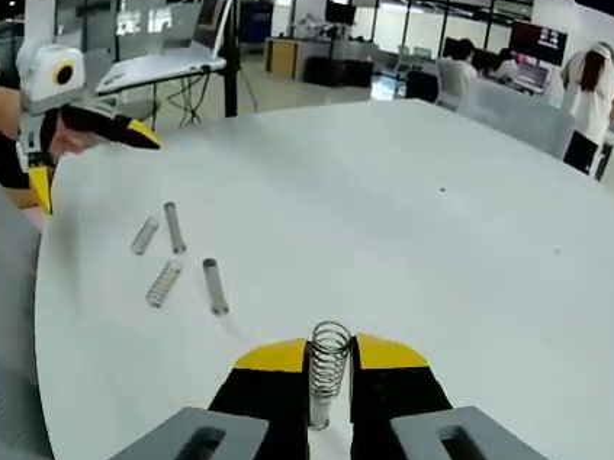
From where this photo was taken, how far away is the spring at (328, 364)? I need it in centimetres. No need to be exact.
Depth: 11 cm.
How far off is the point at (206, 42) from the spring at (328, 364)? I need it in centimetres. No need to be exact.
67 cm or so.
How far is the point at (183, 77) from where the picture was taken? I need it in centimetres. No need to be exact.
Roughly 51 cm from the viewpoint.
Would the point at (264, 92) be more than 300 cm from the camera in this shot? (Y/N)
Y
